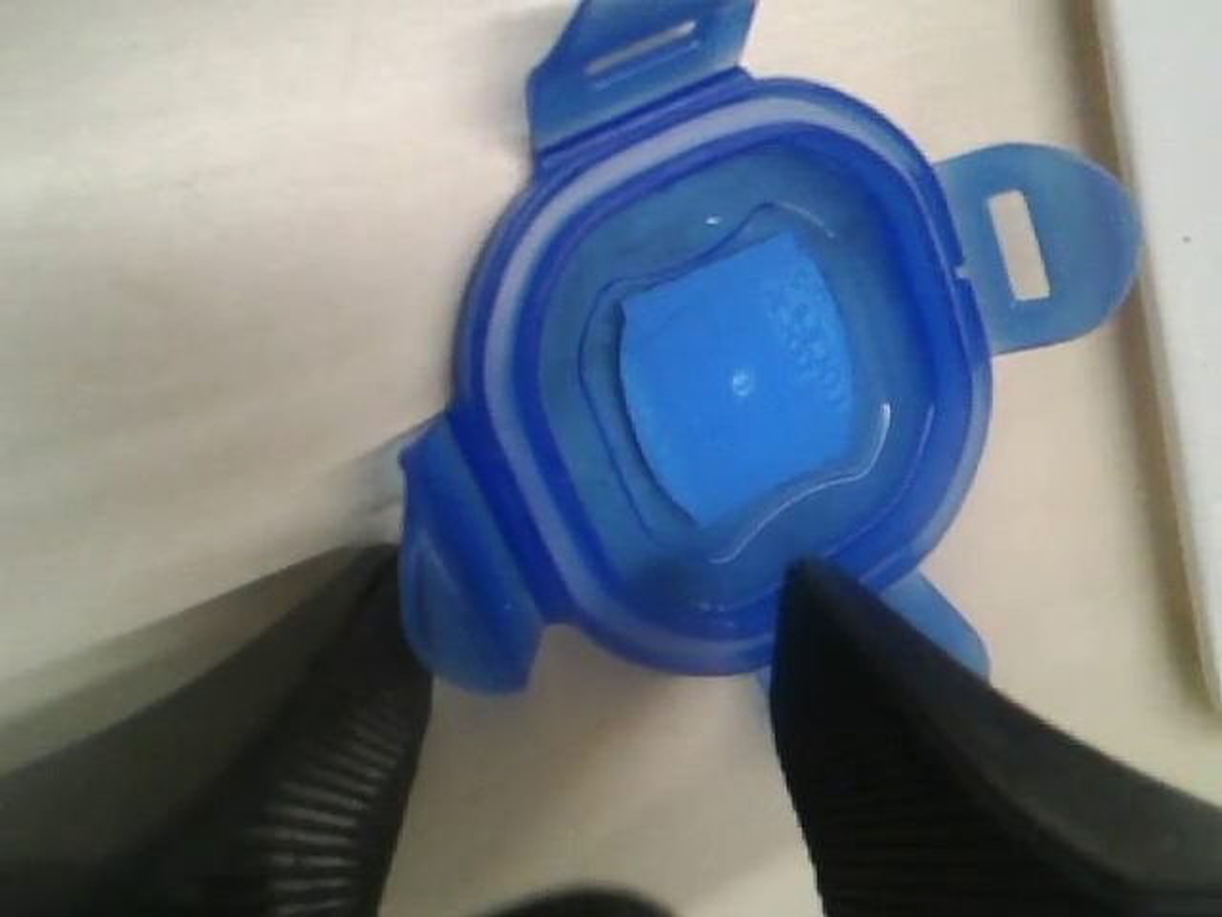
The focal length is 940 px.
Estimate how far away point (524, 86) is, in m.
0.119
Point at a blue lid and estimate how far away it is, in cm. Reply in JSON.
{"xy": [739, 316], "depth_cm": 13.7}
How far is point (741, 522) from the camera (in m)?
0.141
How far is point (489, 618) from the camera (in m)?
0.124
